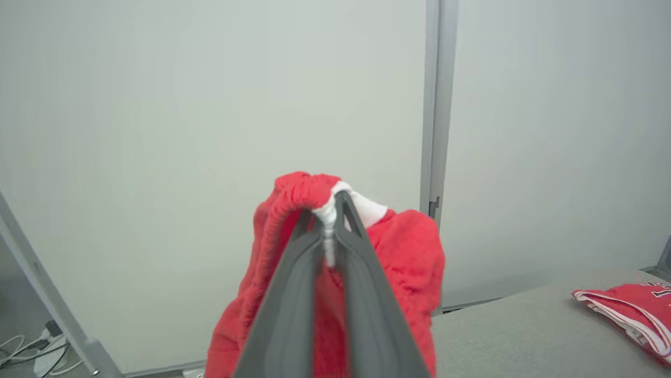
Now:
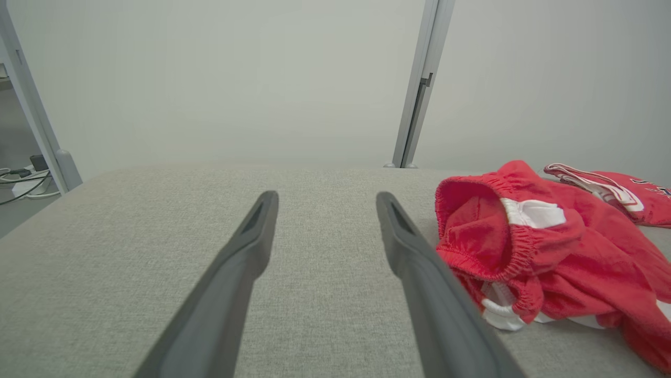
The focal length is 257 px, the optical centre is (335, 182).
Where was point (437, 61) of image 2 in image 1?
[442, 183]
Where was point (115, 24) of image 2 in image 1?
[131, 222]
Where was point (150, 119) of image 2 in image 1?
[176, 293]
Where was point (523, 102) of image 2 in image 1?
[526, 194]
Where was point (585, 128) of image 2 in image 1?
[586, 198]
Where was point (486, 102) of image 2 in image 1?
[493, 203]
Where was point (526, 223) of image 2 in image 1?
out of view
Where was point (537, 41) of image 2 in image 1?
[527, 145]
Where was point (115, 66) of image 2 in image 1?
[135, 257]
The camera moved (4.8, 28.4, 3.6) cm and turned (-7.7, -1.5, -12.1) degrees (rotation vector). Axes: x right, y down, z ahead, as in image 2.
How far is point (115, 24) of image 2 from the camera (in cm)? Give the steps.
Same point in image 1: (131, 222)
Lens distortion: too large to triangulate
Depth by eye ≈ 56.9 cm
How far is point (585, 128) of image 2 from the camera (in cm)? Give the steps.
Same point in image 1: (586, 198)
Lens distortion: too large to triangulate
Depth by eye ≈ 75.3 cm
